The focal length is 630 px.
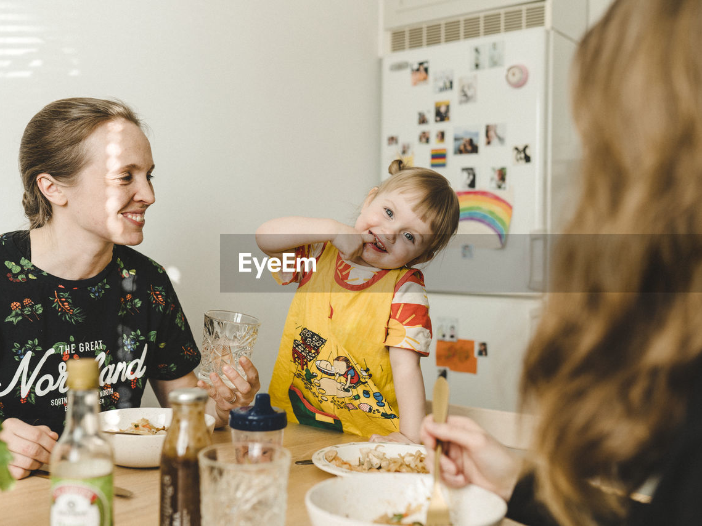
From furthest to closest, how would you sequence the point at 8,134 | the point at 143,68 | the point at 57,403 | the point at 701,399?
the point at 143,68
the point at 8,134
the point at 57,403
the point at 701,399

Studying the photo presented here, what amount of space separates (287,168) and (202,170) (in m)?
0.44

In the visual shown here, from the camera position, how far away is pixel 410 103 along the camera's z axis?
2.86m

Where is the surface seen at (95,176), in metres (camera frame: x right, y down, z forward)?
(-0.56, -0.19, 1.37)

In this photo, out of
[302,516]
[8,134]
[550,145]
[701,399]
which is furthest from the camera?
[550,145]

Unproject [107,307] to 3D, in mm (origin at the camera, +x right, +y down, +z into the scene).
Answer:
(-544, 100, 1390)

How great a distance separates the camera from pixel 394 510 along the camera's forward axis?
2.45 feet

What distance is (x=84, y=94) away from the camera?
1820 mm

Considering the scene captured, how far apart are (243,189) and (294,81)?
531 millimetres

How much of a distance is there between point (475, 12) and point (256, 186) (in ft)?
3.99

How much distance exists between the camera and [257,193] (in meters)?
2.39

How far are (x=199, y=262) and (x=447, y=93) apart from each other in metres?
1.33

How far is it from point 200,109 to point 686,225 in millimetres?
1895

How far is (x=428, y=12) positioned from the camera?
281 cm

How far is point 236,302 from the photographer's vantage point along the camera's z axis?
91.6 inches

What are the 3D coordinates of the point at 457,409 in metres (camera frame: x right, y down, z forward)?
(0.23, 0.31, 1.35)

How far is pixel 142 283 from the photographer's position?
147 centimetres

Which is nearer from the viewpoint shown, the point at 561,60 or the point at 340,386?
the point at 340,386

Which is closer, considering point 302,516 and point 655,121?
point 655,121

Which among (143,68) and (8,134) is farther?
(143,68)

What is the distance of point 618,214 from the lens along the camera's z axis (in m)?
0.54

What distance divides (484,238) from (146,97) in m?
1.43

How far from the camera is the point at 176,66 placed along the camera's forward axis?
6.81 feet
